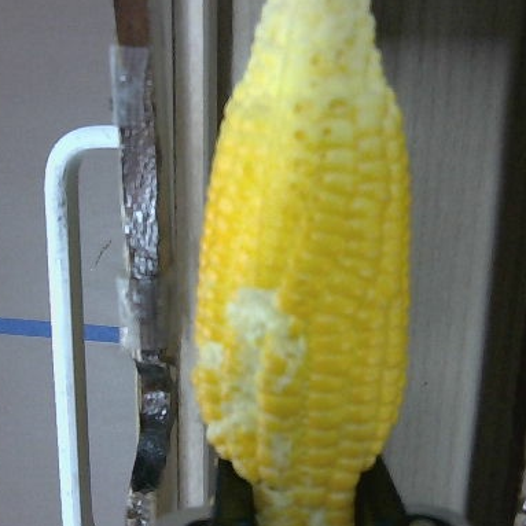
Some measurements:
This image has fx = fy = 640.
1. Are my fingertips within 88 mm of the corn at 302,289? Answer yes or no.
Yes
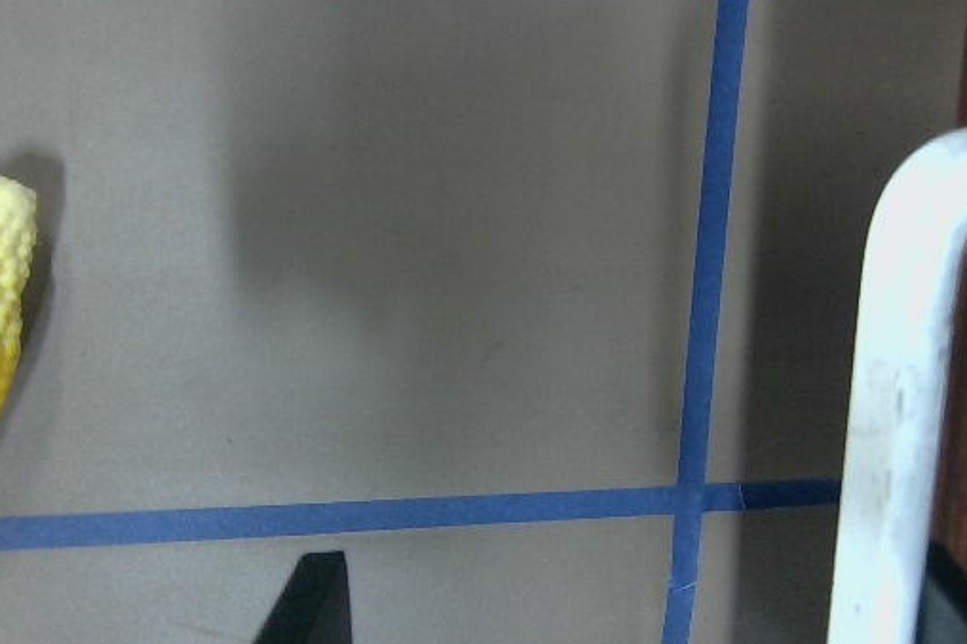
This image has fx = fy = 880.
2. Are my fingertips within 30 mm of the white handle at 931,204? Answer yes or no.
No
